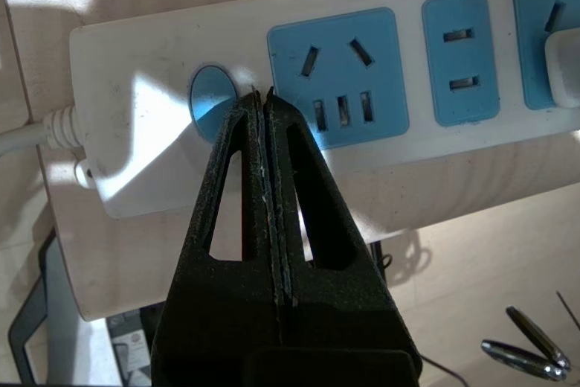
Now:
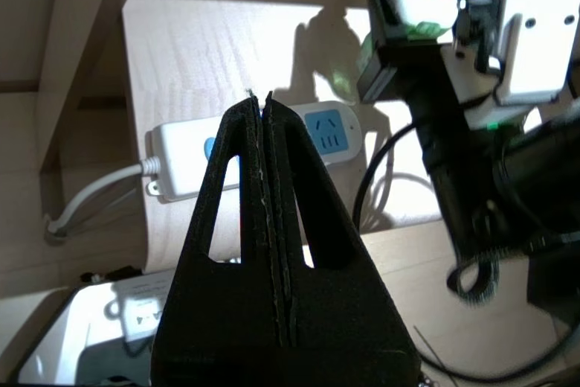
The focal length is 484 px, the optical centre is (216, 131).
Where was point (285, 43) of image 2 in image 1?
out of view
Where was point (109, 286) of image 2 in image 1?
hidden
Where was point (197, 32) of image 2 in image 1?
out of view
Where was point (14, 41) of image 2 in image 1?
out of view
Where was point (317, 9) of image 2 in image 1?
out of view
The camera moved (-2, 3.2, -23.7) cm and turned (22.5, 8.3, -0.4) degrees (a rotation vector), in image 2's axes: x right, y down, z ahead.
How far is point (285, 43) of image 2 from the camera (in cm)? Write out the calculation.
In image 1: out of view, so can't triangulate
Depth by eye ~ 42.8 cm
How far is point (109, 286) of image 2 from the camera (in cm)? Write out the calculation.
In image 1: hidden, so can't triangulate
Depth by eye ~ 81.2 cm
